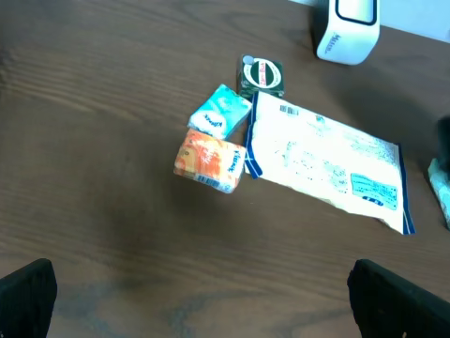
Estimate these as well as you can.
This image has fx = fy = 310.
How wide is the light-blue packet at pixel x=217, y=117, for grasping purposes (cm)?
4.8 centimeters
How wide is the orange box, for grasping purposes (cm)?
7.3 centimeters
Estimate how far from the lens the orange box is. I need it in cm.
34.6 centimeters
